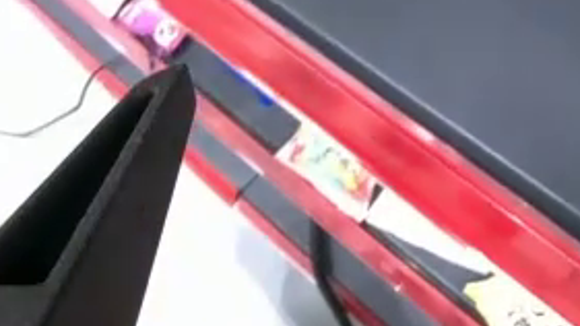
Quick sanity check: the spot at pixel (236, 188) more than 600 millimetres out from the camera? Return a boolean.
True
Quick sanity check: the spot at pixel (502, 50) more than 700 millimetres out from the camera? Return a boolean.
False
Quick sanity check: the spot at pixel (263, 281) more than 520 millimetres out from the camera? Return a boolean.
True
